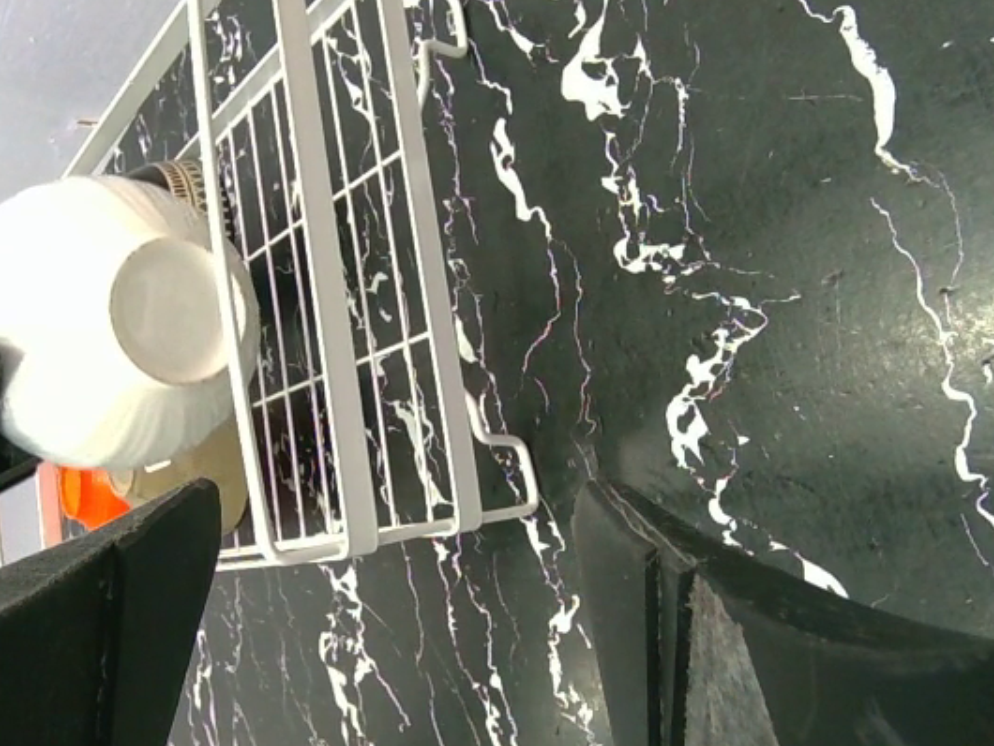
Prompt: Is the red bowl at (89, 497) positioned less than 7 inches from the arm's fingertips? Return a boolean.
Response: False

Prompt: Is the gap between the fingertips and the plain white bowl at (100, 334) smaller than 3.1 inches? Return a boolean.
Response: False

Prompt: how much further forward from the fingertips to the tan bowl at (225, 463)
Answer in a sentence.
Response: The gripper's remaining advance to be level with the tan bowl at (225, 463) is 6.8 inches.

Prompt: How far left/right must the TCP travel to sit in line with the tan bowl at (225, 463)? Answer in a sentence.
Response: The left-right offset of the tan bowl at (225, 463) with respect to the end effector is 4.5 inches left.

